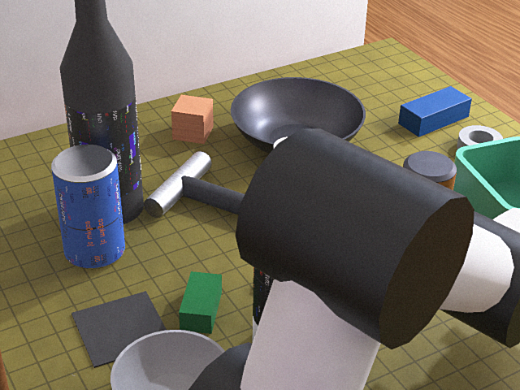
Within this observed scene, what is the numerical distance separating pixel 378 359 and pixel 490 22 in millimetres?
2185

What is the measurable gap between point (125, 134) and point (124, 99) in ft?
0.138

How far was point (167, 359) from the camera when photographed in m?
0.843

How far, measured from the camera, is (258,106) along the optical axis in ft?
3.919

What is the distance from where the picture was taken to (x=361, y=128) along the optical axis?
1.197 meters

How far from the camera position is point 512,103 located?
2.435 metres

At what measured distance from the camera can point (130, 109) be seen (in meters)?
0.953

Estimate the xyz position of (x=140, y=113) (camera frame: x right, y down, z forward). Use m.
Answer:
(-0.162, -0.111, 1.220)

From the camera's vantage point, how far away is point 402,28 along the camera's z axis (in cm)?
279.5

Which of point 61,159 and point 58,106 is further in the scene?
point 58,106

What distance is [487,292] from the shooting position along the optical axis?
68.7 cm

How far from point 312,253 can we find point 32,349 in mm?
476

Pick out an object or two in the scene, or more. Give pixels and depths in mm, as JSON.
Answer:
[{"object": "tile", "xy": [116, 326], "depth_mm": 891}, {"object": "block", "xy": [192, 119], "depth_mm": 1143}]

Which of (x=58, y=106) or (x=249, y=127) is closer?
(x=249, y=127)

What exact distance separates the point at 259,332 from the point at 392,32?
2351 millimetres

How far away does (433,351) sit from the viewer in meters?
0.874

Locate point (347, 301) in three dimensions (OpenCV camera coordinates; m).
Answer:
(0.046, 0.056, 0.471)
